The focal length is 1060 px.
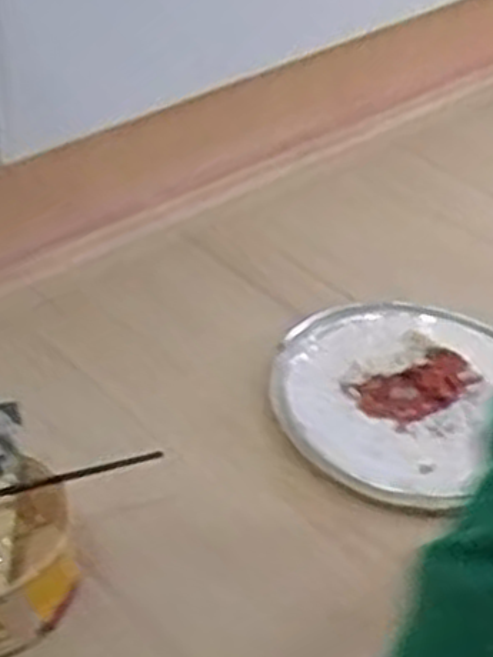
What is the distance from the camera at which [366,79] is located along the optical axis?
0.782m

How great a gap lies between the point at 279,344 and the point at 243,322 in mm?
41

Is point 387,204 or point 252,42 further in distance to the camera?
point 387,204

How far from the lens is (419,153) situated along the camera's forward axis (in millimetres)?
772

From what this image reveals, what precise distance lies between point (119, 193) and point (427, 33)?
0.952 feet

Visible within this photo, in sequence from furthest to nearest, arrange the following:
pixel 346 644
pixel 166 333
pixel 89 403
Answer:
pixel 166 333 > pixel 89 403 > pixel 346 644

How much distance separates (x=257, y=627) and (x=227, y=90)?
0.359 m

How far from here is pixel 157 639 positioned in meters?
0.438

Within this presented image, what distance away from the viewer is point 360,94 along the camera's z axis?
786 millimetres

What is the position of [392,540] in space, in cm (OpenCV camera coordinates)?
(6.6, 9.6, 47.5)

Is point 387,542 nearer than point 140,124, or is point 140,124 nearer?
point 387,542

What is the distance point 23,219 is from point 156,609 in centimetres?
26.5

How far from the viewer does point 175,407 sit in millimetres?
557

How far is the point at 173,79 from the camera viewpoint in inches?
24.61

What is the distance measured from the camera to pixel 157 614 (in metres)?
0.448

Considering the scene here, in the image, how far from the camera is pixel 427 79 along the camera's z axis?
835 mm

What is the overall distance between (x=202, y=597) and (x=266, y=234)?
29.4 cm

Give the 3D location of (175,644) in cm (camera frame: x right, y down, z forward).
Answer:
(-3.0, 13.2, 43.6)

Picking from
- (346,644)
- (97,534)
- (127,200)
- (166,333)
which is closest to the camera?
(346,644)

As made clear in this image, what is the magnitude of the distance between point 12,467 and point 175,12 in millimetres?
265

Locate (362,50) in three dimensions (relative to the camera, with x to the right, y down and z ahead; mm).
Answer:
(82, -196, 765)

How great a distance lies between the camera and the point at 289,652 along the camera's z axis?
432 millimetres

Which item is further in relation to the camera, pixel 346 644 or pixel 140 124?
pixel 140 124
